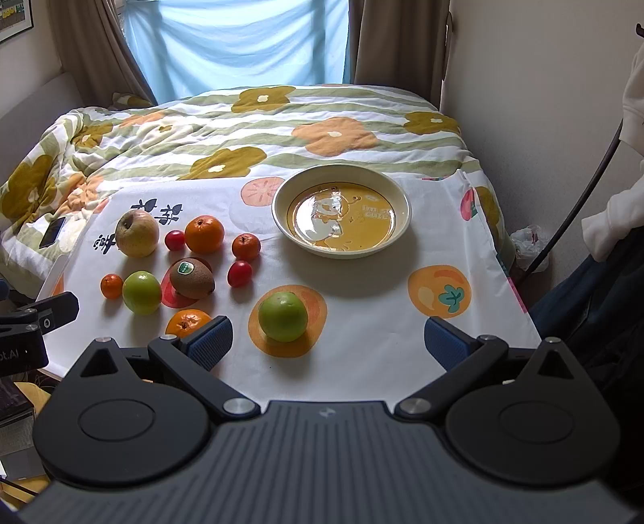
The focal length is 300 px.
Edge to edge, how wide is the green apple seen at (x=282, y=315)? I need it in millimeters.
=> 52 millimeters
Camera distance of the orange seen at (x=204, y=233)? I need it in millimeters.
=> 384 millimeters
